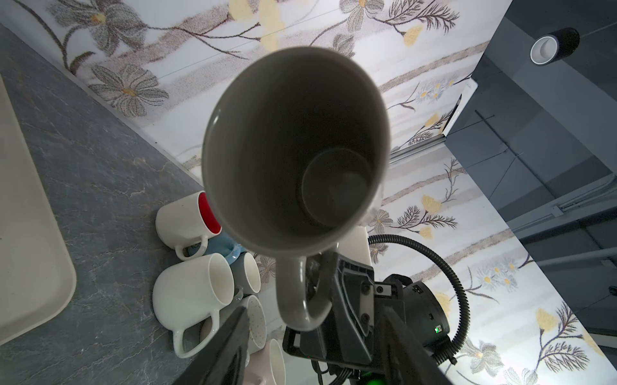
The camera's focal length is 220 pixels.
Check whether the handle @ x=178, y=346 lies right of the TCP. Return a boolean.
false
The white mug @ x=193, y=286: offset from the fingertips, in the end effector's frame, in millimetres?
left 173 mm / down 169 mm / forward 161 mm
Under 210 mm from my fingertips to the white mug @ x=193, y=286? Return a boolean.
false
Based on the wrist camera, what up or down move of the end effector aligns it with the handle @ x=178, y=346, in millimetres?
down 243 mm
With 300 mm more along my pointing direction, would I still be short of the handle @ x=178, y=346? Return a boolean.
false
